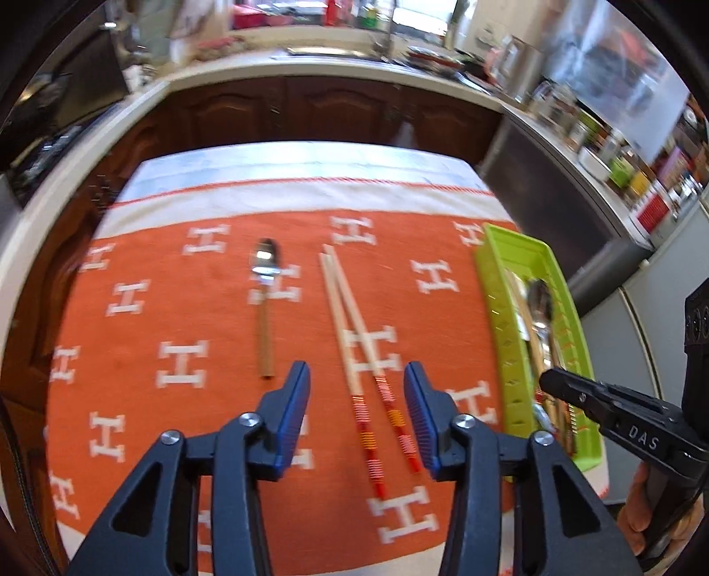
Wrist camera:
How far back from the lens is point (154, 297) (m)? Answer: Roughly 0.229 meters from the viewpoint.
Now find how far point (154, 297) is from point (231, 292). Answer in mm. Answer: About 89 millimeters.
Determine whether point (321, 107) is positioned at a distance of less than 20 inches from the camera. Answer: No.
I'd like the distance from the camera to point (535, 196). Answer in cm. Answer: 64.5 centimeters.
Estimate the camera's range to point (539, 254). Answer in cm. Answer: Close to 32.0 centimeters.
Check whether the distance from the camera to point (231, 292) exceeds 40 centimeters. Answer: No.
